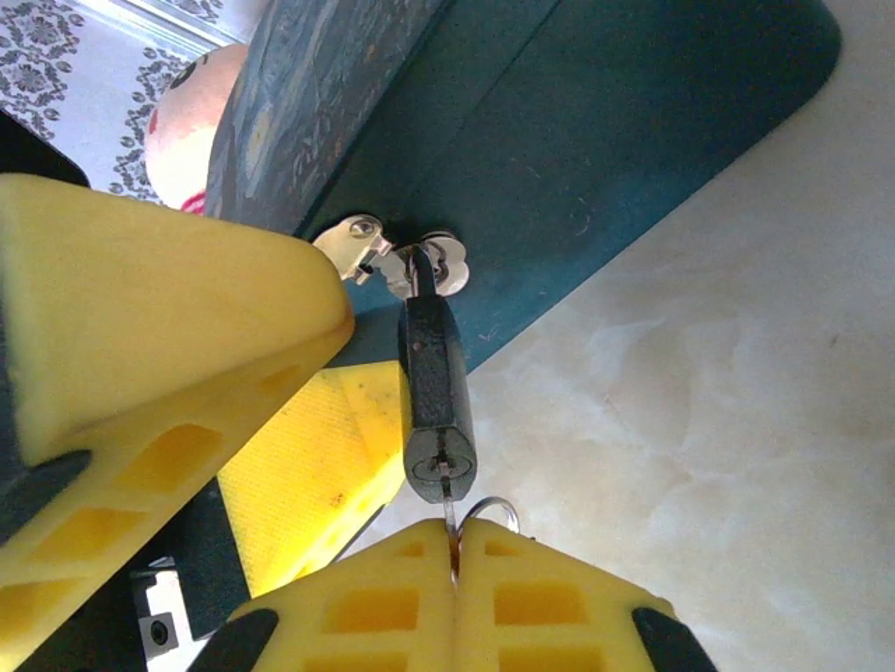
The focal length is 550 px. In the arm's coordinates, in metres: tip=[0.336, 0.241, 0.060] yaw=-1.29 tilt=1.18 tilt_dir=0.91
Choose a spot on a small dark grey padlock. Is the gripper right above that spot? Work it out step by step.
Small dark grey padlock: pixel (431, 380)
Spot straight below the gripper: (451, 549)
Offset right in the image ~ 0.010 m, ignoring height (the point only appears left of the landing spot because of the viewpoint)
Offset up in the image ~ 0.026 m
Image right, in the arm's axes = (cos(yaw), sin(yaw)) = (cos(-1.29), sin(-1.29)) = (0.277, -0.961)
Image up, in the arm's axes = (-sin(yaw), cos(yaw)) = (0.961, 0.277)
Move = offset right * image right + offset up * image up = 0.010 * (0.277, -0.961) + 0.026 * (0.961, 0.277) = (0.028, -0.002) m
Goal = tip + move = (0.336, 0.241) + (0.028, -0.002) = (0.364, 0.239) m
Length of the move = sqrt(0.028**2 + (-0.002)**2) = 0.028 m
Lined up (within 0.02 m)? 0.028 >= 0.02, so no
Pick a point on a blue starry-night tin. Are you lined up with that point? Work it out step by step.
Blue starry-night tin: pixel (588, 126)
Spot straight below the gripper: (451, 549)
Offset right in the image ~ 0.033 m
Offset up in the image ~ 0.072 m
Image right, in the arm's axes = (cos(yaw), sin(yaw)) = (cos(-1.29), sin(-1.29)) = (0.277, -0.961)
Image up, in the arm's axes = (-sin(yaw), cos(yaw)) = (0.961, 0.277)
Move = offset right * image right + offset up * image up = 0.033 * (0.277, -0.961) + 0.072 * (0.961, 0.277) = (0.078, -0.012) m
Goal = tip + move = (0.336, 0.241) + (0.078, -0.012) = (0.414, 0.229) m
Length of the move = sqrt(0.078**2 + (-0.012)**2) = 0.079 m
Lined up (within 0.02 m)? 0.079 >= 0.02, so no
